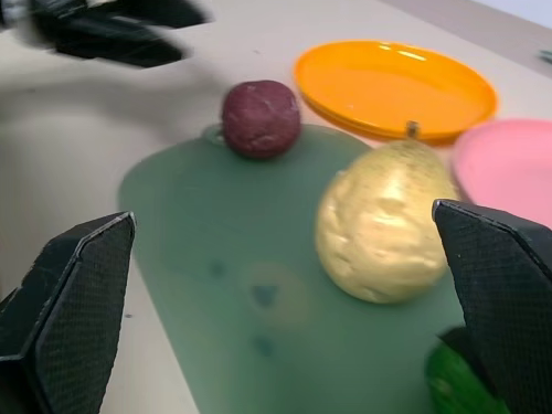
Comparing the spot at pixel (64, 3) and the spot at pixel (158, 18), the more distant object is the spot at pixel (158, 18).
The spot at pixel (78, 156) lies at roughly 12.4 inches from the camera.
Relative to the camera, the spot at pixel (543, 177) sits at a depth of 13.8 inches.
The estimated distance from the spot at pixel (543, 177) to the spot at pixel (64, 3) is 14.2 inches.
